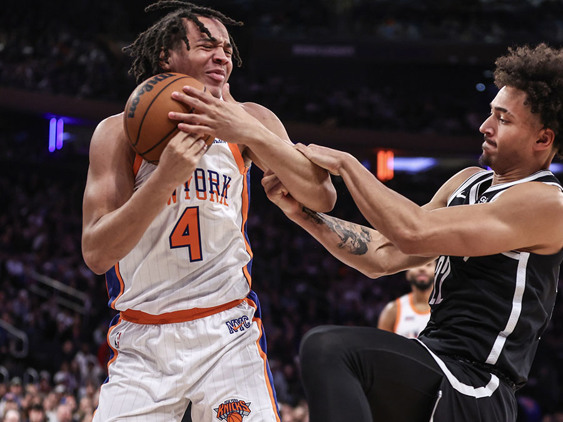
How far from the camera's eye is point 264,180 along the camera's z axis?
3.50 metres

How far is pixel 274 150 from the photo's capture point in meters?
3.21

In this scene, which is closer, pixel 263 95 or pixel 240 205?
pixel 240 205

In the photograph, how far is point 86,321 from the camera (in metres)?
13.8

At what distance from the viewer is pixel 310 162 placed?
3.30 m

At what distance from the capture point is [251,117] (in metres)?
3.19

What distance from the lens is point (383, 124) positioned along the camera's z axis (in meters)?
20.8

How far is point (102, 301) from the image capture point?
14751mm

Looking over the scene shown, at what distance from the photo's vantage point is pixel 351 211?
20944 mm

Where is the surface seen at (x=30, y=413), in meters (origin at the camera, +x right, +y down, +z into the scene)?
(-2.88, 2.32, 8.86)

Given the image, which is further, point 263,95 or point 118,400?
point 263,95

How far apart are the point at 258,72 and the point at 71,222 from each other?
25.0 feet

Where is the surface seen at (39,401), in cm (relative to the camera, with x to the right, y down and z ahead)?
(-284, 224, 908)

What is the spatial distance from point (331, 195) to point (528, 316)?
982 millimetres

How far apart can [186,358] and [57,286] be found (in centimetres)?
1216

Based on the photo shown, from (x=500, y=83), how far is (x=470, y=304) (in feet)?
3.15

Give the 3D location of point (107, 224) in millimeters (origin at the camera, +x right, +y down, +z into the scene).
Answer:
(-670, 53, 2980)

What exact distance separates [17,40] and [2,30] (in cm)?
75

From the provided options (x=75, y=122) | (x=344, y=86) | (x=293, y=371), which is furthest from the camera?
(x=344, y=86)

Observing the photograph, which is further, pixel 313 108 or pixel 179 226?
pixel 313 108

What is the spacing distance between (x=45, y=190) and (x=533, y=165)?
1689cm

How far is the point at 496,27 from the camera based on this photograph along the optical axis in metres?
21.5

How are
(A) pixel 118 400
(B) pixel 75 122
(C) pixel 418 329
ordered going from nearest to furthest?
(A) pixel 118 400, (C) pixel 418 329, (B) pixel 75 122
